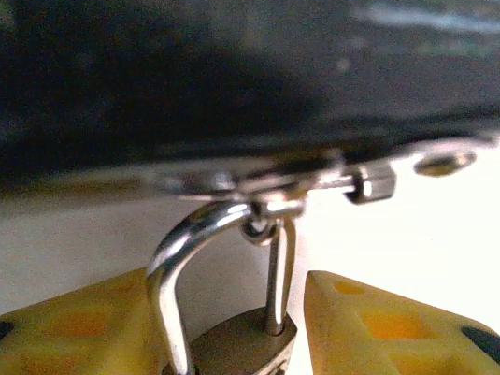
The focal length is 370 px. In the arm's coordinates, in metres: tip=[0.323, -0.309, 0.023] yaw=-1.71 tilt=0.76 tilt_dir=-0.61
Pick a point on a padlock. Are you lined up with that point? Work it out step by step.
Padlock: at (243, 345)
Going straight down, the gripper lands at: (222, 283)
Gap right in the picture: about 0.002 m
Gap up in the picture: about -0.014 m
Picture right, in the arm's axes = (cos(yaw), sin(yaw)) = (cos(-1.71), sin(-1.71)) = (-0.139, -0.990)
Picture up, in the arm's axes = (-sin(yaw), cos(yaw)) = (0.990, -0.139)
Move = gap right * picture right + gap up * picture up = 0.002 * (-0.139, -0.990) + (-0.014) * (0.990, -0.139) = (-0.014, 0.000) m
New position = tip + move = (0.323, -0.309) + (-0.014, 0.000) = (0.309, -0.309) m
Length of the move = sqrt((-0.014)^2 + 0.000^2) = 0.014 m
Lined up (within 0.02 m)? 0.014 < 0.02, so yes
